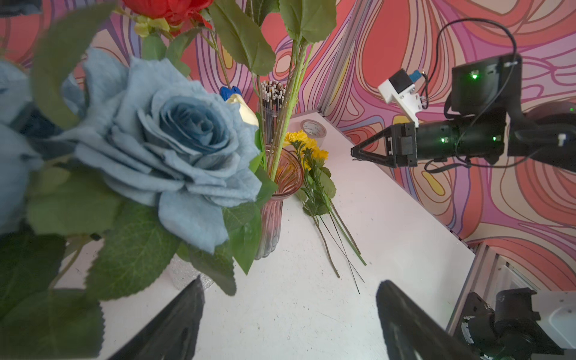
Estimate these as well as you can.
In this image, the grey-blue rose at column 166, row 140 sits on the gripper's left.
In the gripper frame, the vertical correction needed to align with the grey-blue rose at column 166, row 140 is 6.2 centimetres up.
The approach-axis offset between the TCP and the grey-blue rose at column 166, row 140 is 2.1 centimetres.
